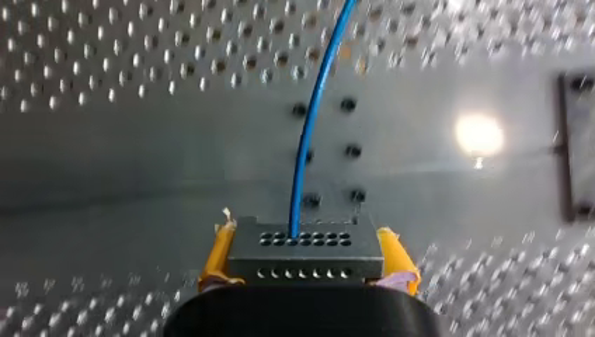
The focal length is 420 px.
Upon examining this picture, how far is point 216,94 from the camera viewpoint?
0.883 feet

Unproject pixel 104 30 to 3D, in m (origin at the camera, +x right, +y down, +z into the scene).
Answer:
(-0.123, -0.095, 0.268)

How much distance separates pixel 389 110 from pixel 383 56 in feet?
0.107

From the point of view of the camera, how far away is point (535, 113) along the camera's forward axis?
261mm

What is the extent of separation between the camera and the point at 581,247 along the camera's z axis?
0.884ft

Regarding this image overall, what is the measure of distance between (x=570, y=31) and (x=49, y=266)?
1.200ft

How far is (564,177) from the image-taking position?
0.265m

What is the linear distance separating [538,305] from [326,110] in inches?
7.36

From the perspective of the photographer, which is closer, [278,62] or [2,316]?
[278,62]

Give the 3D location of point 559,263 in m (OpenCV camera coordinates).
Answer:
(0.166, 0.053, 0.272)

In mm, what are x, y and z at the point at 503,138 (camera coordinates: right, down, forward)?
(127, -26, 264)

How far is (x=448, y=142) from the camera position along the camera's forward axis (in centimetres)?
26.6

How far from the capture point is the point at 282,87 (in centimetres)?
26.7

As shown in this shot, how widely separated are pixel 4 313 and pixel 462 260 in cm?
31.4

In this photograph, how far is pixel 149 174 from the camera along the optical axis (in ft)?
0.909

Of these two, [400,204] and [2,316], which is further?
[2,316]

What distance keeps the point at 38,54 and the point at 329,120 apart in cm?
19.1

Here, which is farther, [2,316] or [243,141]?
[2,316]

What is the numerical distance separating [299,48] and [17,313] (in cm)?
26.5

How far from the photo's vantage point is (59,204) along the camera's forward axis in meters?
0.283

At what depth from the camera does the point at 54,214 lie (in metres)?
0.284
